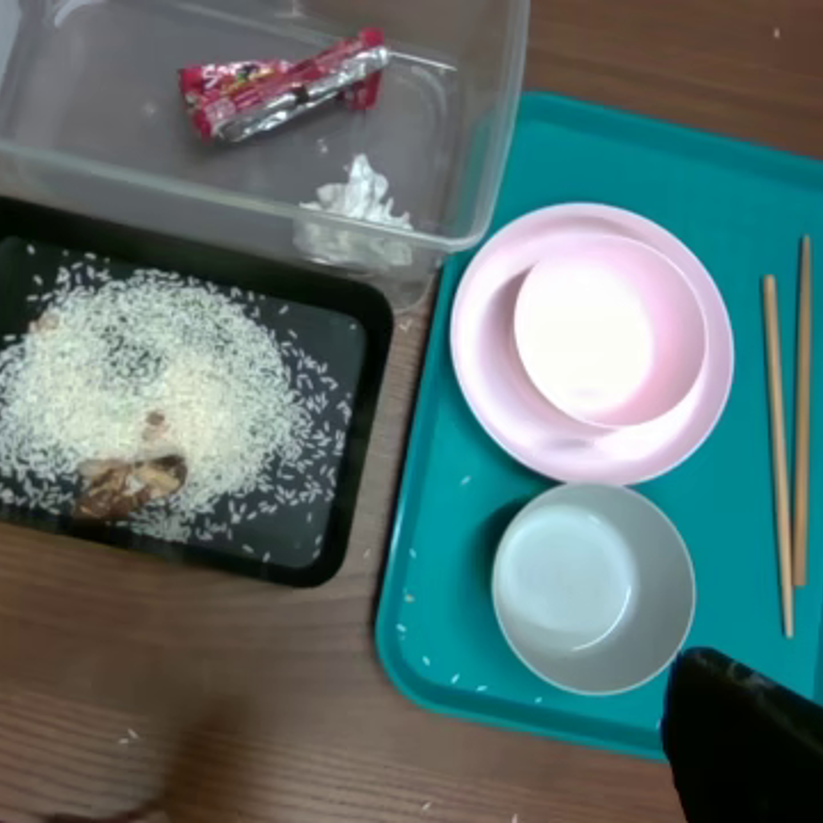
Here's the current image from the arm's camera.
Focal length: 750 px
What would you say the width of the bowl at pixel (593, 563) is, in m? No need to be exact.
About 0.11 m across.
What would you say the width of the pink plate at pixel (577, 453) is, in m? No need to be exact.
About 0.18 m across.
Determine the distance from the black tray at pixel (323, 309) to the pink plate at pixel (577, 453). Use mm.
About 186 mm, straight-line.
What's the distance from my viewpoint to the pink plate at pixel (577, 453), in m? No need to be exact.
Looks like 0.47 m.
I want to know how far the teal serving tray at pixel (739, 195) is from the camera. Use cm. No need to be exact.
52 cm, roughly.
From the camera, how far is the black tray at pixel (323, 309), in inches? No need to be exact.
19 in.
